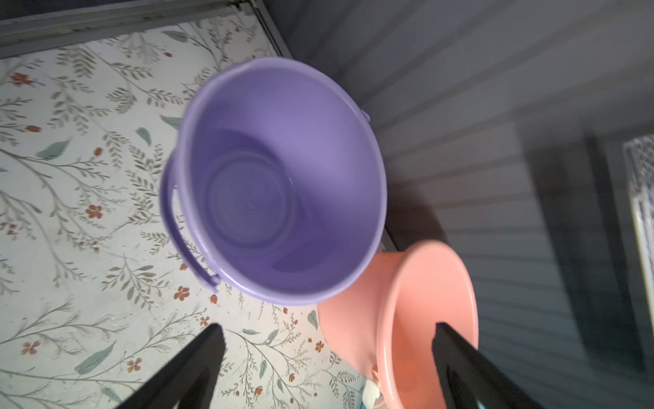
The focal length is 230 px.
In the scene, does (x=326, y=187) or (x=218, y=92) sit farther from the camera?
(x=326, y=187)

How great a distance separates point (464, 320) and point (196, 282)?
381 mm

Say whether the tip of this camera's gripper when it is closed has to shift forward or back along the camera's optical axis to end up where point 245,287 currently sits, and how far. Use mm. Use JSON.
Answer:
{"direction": "forward", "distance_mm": 72}

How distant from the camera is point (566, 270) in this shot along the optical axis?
34.3 centimetres

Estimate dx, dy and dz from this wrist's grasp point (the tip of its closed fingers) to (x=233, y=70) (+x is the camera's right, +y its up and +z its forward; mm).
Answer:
(-72, 148, 83)

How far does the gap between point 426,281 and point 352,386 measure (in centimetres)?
23.3

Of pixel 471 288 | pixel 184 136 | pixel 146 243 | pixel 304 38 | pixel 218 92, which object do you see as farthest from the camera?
pixel 304 38

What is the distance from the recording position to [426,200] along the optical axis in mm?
436

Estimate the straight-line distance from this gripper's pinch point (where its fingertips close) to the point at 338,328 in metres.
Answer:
0.264

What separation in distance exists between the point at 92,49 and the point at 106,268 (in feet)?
0.781

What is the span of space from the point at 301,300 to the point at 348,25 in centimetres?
36.7

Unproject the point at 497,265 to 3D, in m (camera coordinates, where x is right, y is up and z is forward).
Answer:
(0.309, -0.104, 0.414)

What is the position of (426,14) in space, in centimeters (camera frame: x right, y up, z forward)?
(12.3, 21.8, 28.0)

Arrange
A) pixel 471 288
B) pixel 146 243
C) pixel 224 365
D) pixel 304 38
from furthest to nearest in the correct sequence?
pixel 304 38 > pixel 471 288 > pixel 224 365 > pixel 146 243

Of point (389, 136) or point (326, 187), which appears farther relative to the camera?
point (389, 136)

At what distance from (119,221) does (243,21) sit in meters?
0.337

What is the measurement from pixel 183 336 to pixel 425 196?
0.429 metres

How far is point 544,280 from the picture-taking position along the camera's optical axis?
0.372 m

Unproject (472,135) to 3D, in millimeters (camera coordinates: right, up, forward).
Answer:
(207, 91, 324)

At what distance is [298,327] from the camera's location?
1.238 feet

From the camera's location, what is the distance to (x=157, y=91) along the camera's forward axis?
0.300m

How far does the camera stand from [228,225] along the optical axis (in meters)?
0.329

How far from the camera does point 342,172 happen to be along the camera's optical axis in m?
0.300

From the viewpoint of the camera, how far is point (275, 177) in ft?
1.237

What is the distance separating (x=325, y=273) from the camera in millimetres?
242

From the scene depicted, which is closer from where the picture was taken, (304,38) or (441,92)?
(441,92)

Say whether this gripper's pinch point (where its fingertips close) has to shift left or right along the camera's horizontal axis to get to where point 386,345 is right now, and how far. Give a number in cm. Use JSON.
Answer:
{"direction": "right", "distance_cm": 6.2}
